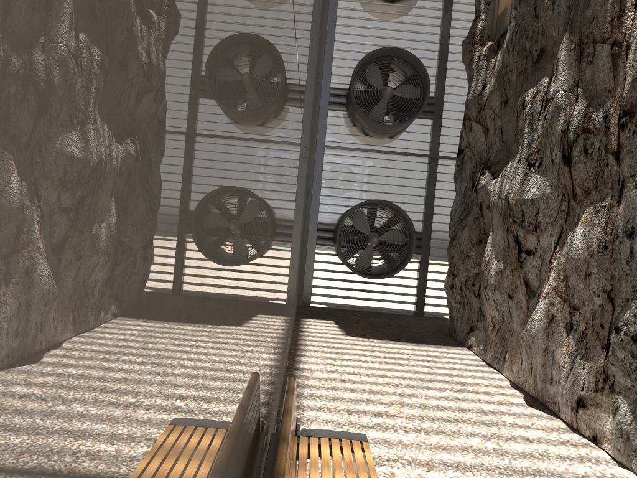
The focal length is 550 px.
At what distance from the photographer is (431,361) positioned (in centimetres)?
777

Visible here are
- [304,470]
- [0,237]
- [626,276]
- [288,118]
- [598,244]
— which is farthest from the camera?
[598,244]

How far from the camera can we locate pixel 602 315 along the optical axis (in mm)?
5157

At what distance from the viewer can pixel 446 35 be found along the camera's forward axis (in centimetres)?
1233

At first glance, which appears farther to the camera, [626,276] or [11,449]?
[626,276]

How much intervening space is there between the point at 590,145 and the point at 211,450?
5.58 metres

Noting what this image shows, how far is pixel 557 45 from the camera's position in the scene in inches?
262

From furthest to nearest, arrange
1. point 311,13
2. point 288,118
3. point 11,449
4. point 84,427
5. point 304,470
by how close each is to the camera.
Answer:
point 311,13 → point 304,470 → point 288,118 → point 84,427 → point 11,449

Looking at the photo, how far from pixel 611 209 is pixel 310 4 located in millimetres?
3373

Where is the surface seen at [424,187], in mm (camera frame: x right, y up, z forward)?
(2381, 1152, 12385)

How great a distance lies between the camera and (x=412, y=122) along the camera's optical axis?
41.0 feet

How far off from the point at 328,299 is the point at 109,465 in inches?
477

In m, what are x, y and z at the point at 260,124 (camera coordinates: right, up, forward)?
(-0.14, 0.28, 1.36)

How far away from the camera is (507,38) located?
26.4ft

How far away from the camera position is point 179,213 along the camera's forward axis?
613mm

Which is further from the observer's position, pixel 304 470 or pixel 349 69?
pixel 349 69

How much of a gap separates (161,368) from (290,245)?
11.4 feet

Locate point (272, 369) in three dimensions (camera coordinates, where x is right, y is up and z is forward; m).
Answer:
(-0.26, -0.74, 3.12)

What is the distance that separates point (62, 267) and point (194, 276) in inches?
15.4

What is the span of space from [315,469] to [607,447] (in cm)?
320

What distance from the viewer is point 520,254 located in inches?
271

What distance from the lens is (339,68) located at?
1245 cm

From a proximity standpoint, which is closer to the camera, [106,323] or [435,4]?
[106,323]
